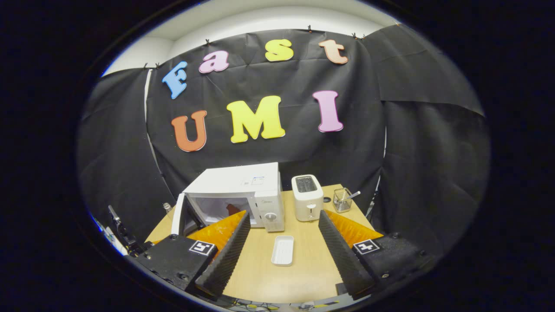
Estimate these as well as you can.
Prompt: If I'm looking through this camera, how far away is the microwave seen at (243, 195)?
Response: 479 millimeters.

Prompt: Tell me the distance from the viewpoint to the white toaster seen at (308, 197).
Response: 547 millimeters.

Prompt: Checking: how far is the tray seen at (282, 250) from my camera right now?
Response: 425 millimeters.

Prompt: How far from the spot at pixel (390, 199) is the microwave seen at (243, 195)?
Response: 1086 millimeters.

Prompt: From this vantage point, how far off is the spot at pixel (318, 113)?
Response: 810 millimeters.

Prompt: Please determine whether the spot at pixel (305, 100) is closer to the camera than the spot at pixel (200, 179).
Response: No.

